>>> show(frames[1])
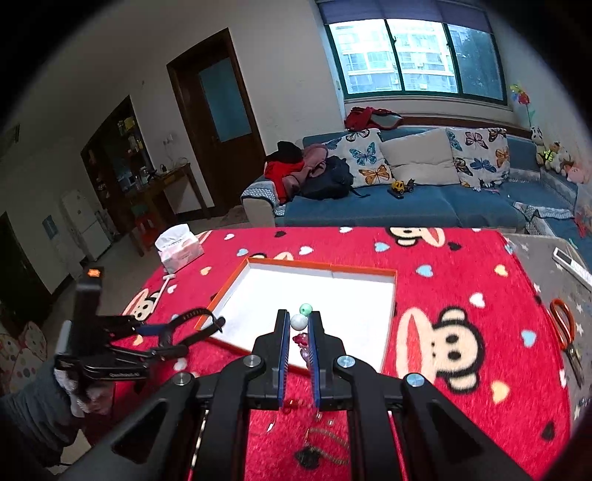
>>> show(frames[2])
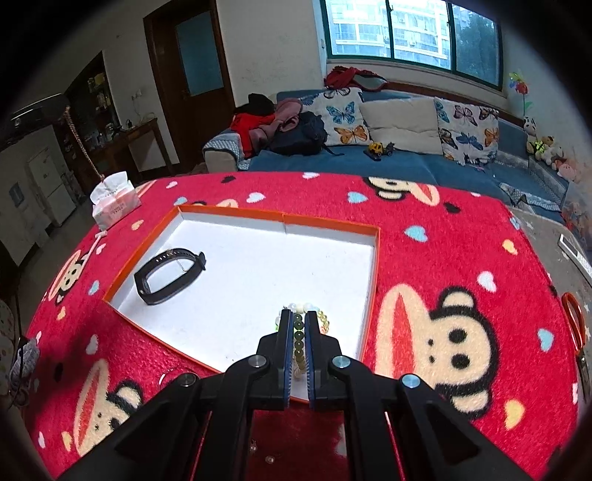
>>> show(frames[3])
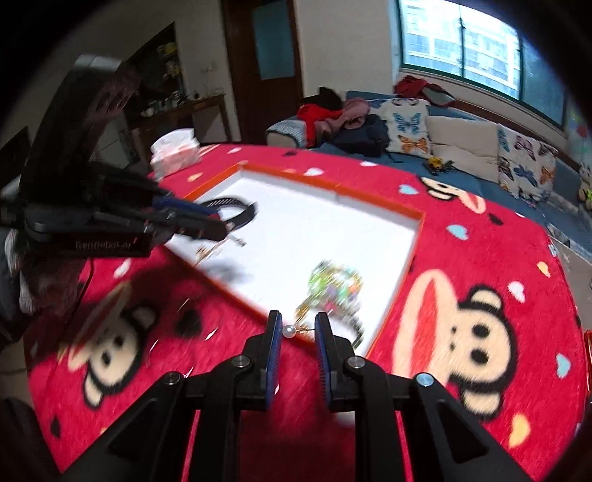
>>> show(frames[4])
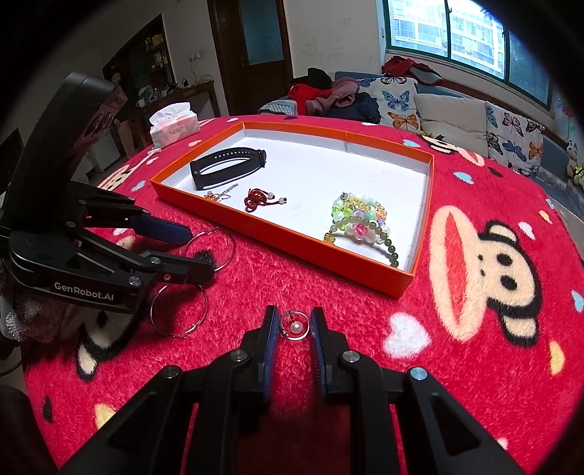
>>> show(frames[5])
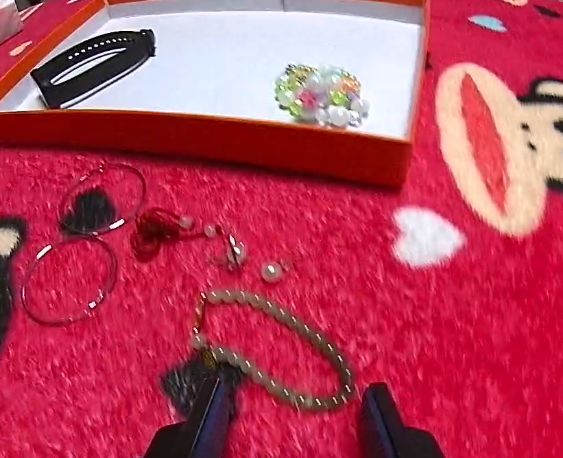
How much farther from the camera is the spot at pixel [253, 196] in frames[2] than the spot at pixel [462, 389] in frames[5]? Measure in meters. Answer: 0.24 m
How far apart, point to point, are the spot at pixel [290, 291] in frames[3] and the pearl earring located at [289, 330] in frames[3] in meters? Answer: ~0.08 m
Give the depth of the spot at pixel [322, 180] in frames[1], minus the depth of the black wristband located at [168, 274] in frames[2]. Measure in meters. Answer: 1.20 m
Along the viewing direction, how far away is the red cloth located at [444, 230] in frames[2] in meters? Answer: ~0.27 m
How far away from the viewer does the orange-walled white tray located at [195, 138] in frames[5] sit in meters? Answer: ~0.20 m
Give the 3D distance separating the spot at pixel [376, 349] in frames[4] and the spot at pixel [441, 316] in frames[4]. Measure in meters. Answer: ~0.05 m
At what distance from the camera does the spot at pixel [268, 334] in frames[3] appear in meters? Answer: ~0.10 m
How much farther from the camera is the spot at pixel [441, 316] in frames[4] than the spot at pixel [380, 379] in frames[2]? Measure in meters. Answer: 0.05 m
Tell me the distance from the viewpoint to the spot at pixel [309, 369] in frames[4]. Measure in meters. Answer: ~0.12 m
